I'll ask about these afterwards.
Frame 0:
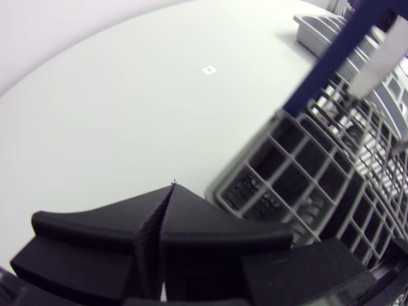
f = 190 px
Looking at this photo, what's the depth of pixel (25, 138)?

208 mm.

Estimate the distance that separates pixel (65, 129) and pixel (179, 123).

162 mm.

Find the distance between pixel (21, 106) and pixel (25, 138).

89 mm.

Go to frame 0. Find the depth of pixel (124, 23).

342 mm.

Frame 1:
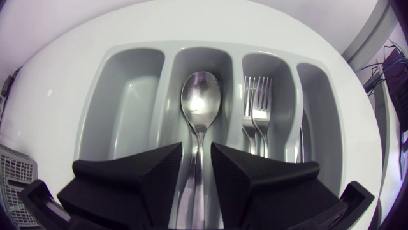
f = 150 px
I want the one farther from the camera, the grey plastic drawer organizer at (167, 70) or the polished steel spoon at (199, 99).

The polished steel spoon.

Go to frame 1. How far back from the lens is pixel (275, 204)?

35 mm.

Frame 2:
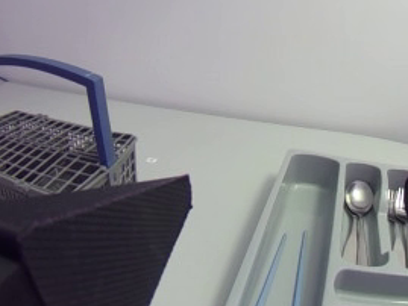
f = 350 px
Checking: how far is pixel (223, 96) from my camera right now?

827 mm.

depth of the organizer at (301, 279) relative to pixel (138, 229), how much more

278 mm.

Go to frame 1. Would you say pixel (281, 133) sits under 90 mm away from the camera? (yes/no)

No.

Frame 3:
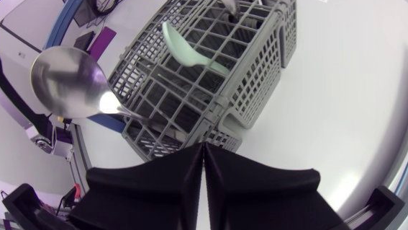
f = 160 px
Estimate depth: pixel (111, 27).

570 mm.

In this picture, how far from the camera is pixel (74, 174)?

314 mm.

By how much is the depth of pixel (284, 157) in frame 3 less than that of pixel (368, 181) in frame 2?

316 mm.

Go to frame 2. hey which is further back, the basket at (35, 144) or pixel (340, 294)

The basket at (35, 144).

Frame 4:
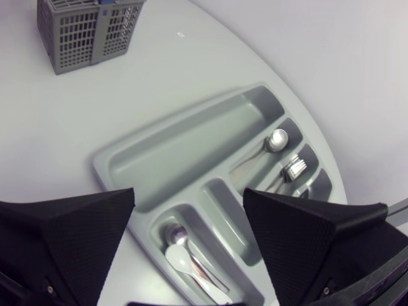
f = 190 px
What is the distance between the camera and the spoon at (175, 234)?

208 mm.

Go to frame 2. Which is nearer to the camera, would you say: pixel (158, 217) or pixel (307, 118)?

Pixel (158, 217).

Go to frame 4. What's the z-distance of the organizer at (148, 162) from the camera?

244 mm.

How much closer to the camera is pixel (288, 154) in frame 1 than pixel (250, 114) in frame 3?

55 mm.

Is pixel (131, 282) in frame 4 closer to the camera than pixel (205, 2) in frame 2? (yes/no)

Yes.

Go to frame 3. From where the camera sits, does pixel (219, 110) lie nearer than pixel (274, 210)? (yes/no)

No.

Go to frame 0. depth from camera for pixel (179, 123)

235 mm.

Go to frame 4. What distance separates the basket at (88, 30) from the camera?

192 mm.

